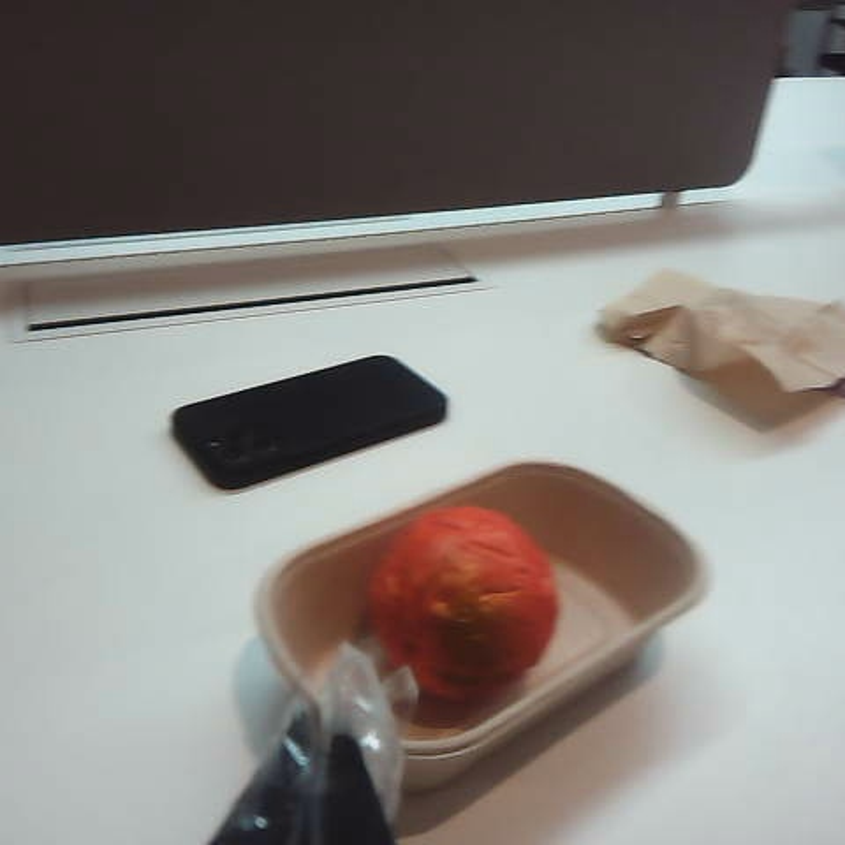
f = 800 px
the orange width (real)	74 mm
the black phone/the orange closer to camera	the orange
